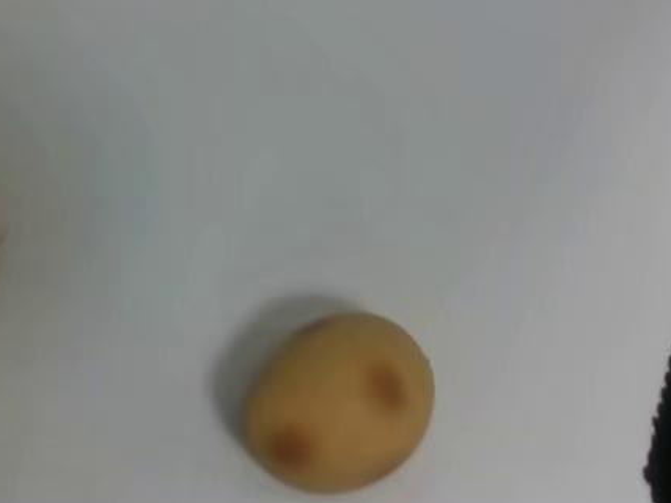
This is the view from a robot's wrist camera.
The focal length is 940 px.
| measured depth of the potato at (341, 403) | 0.344 metres |
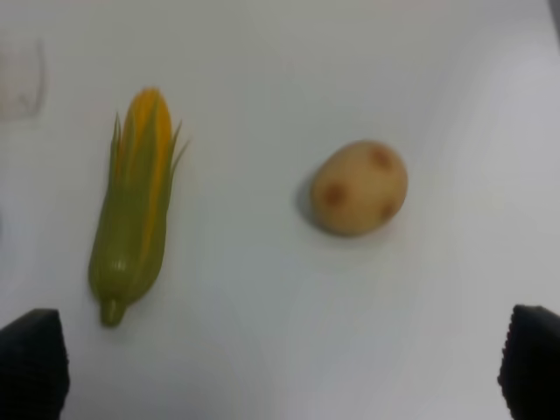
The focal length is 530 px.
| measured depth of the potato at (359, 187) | 0.374 metres |
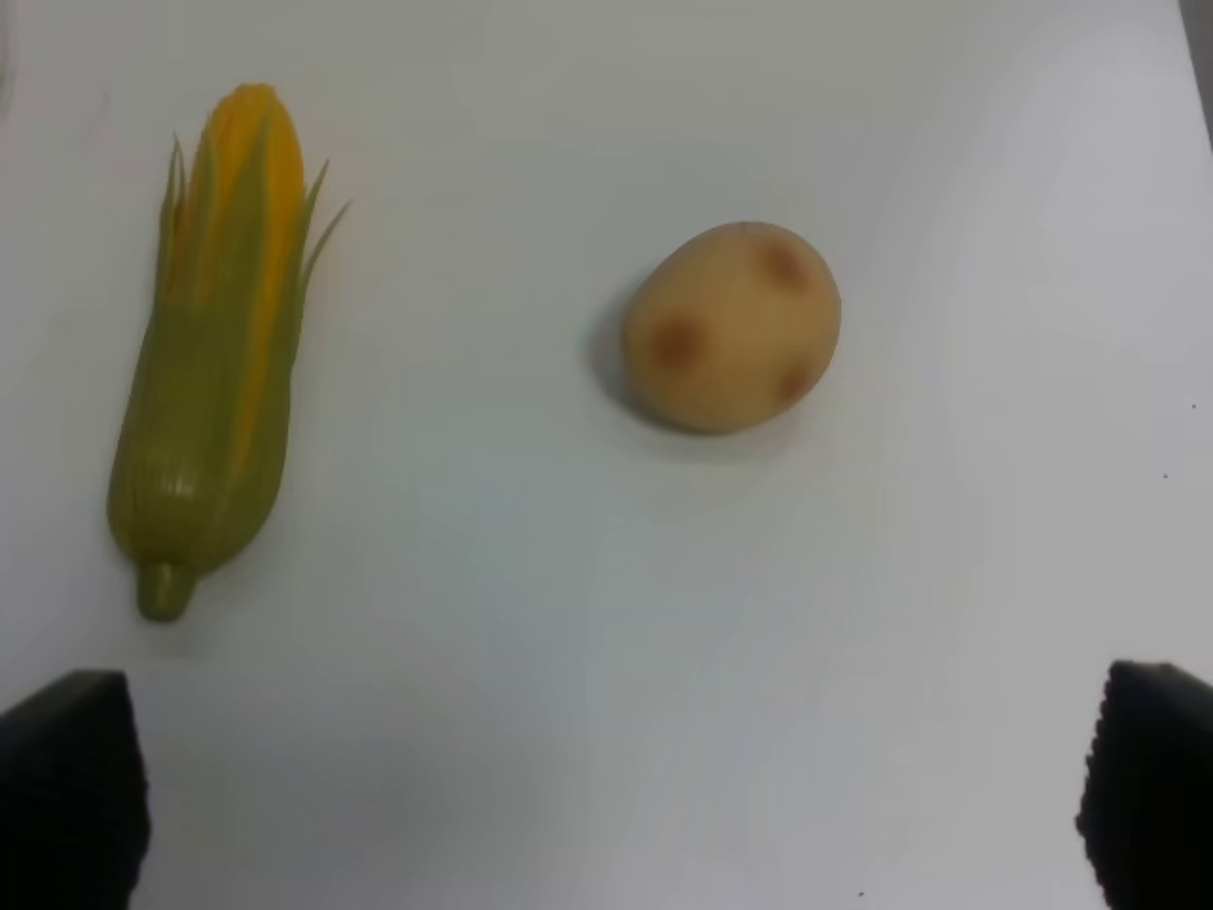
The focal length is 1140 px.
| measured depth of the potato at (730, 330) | 0.357 metres |
